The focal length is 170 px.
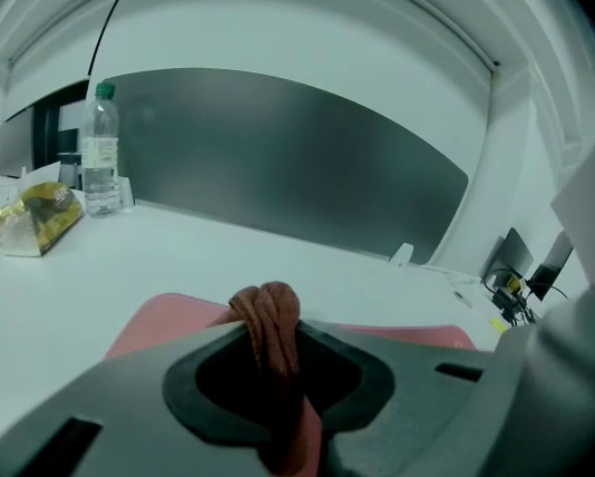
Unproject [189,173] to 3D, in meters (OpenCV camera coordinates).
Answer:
(-0.173, -0.109, 0.231)

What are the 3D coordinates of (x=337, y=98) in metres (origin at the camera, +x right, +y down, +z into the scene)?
(0.063, -0.205, 0.207)

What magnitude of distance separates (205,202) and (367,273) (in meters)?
0.31

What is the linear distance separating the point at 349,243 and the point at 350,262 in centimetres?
4.2

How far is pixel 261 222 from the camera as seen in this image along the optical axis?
28.8cm

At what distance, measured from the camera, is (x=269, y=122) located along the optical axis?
0.701 ft

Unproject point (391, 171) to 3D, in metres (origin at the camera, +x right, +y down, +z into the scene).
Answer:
(0.164, -0.116, 0.266)

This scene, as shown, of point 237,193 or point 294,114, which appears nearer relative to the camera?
point 294,114

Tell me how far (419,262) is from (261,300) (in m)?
0.43

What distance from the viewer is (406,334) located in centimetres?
17.6

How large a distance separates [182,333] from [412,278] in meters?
0.41

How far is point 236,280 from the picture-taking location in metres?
0.18

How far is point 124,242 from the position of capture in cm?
15.6

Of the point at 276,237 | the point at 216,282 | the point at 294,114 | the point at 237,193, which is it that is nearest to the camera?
the point at 216,282

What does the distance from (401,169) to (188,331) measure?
14.53 inches

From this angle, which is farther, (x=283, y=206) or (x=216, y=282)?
(x=283, y=206)

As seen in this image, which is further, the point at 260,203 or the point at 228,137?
the point at 260,203

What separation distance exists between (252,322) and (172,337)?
7.7 cm

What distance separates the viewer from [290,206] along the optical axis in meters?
0.28

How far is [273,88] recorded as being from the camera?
0.19m

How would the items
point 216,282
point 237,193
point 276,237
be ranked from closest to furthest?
point 216,282, point 237,193, point 276,237

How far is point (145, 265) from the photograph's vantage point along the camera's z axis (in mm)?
142

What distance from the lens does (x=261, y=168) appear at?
0.24 metres
